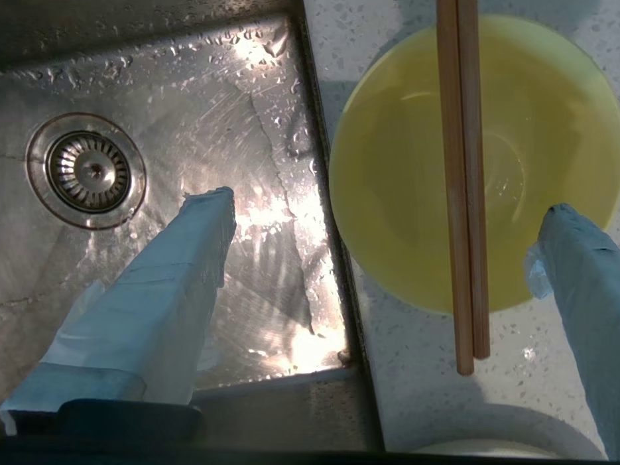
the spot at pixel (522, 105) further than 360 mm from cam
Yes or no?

no

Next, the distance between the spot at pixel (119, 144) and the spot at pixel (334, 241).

Around 248 mm, point to point.

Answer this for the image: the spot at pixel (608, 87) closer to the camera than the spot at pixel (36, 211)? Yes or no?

yes

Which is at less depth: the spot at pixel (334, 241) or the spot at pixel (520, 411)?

Looks like the spot at pixel (520, 411).

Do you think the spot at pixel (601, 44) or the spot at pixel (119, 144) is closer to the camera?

The spot at pixel (601, 44), by the look of it.

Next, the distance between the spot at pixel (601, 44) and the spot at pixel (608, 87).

I'd say 58 mm.

